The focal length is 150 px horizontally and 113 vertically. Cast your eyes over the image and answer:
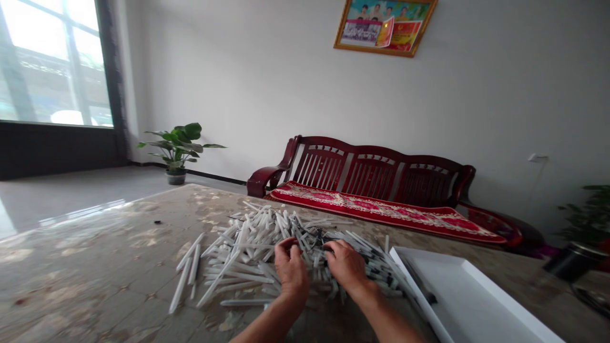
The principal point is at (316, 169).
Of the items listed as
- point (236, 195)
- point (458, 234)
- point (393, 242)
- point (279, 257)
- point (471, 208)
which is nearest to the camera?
point (279, 257)

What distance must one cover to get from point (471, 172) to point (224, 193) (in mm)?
1939

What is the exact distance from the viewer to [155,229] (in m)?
0.425

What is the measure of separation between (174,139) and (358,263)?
6.002 ft

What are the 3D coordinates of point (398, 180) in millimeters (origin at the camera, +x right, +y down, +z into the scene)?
(792, 139, 1457)

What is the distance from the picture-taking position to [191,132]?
147.5cm

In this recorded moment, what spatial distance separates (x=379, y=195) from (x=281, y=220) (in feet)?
3.940

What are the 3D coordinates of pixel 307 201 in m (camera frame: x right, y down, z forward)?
(-0.061, 0.283, 1.000)

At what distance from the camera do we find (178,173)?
1646 millimetres

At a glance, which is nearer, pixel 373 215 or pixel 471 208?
pixel 373 215

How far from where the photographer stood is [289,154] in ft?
4.799

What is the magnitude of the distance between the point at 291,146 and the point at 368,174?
0.826m

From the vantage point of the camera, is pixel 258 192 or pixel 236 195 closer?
pixel 236 195

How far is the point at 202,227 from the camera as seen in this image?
470 millimetres

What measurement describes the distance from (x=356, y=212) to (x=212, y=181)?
5.704 feet

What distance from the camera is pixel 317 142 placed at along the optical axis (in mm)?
1454

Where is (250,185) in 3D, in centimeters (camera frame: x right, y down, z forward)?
(-42.1, 13.5, 96.1)

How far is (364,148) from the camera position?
4.837 ft

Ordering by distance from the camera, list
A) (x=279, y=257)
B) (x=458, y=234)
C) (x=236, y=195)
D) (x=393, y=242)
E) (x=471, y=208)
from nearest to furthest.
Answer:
1. (x=279, y=257)
2. (x=393, y=242)
3. (x=236, y=195)
4. (x=458, y=234)
5. (x=471, y=208)

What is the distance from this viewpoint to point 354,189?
4.815ft

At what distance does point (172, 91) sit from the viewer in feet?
4.457

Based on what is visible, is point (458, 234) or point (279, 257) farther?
point (458, 234)

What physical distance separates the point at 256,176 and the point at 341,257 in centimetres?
79.9
